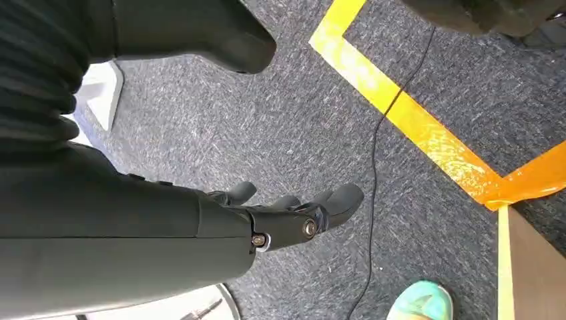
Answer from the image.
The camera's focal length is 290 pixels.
In camera coordinates, the spot at x=435, y=224 has a depth of 25.7 inches.
In camera coordinates, the spot at x=106, y=78 has a depth of 52.3 inches.
In camera coordinates, the spot at x=344, y=275 has a depth of 32.9 inches.
In camera coordinates, the spot at x=520, y=125 has a depth of 20.6 inches.
In camera coordinates, the spot at x=206, y=306 has a depth of 49.2 inches.
In camera coordinates, the spot at x=344, y=98 has a depth of 27.9 inches.
